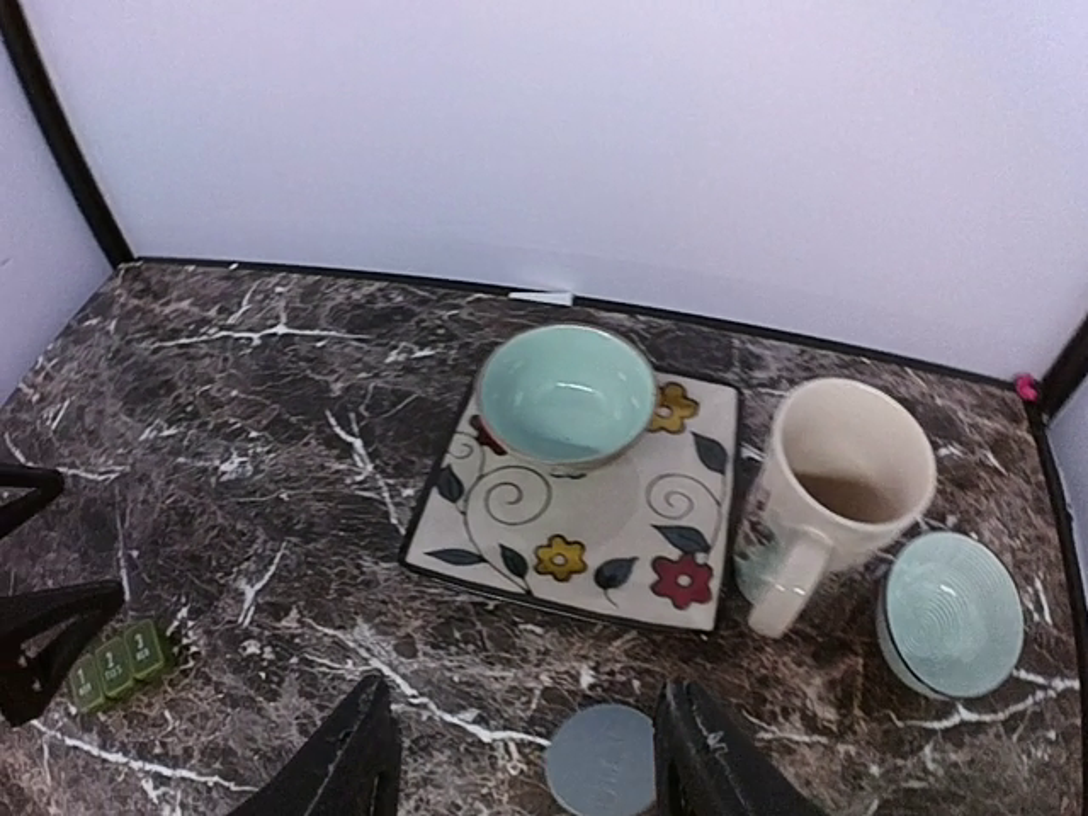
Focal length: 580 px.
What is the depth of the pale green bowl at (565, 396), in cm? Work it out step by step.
True size ≈ 11.6 cm
Edge pixels: (476, 397), (655, 397)
Size in the image = 655 - 476 = 179 px
Depth = focal length · true size / size in the image = 580 · 11.6 / 179 = 37.6 cm
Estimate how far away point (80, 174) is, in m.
0.577
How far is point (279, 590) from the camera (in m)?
0.371
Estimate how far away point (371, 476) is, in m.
0.429
